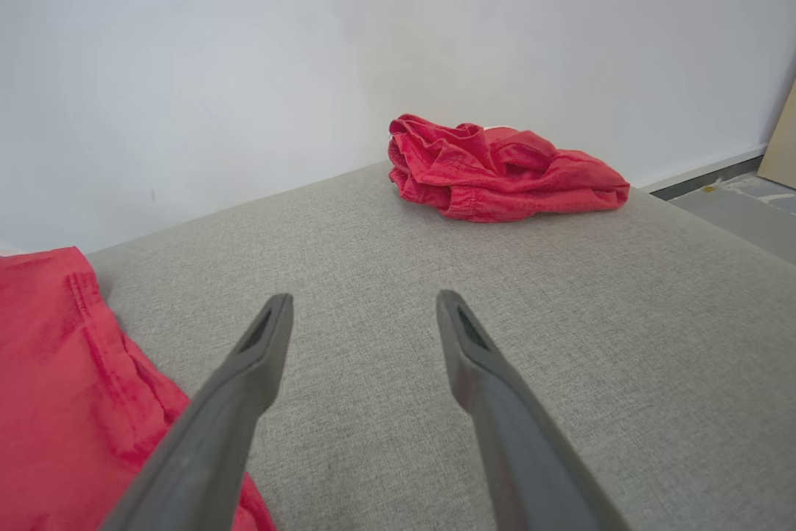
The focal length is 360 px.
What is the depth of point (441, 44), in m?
0.53
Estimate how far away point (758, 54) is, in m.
0.66
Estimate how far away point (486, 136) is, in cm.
27.8
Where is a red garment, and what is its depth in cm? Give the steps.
Pixel: (492, 175)
Edge pixels: (391, 161), (627, 192)
Span in the image = √((627 - 391)² + (192 - 161)²) = 238 px
Real span ≈ 18.9 cm
Depth = focal length · real span / span in the image = 360 · 18.9 / 238 = 28.6 cm
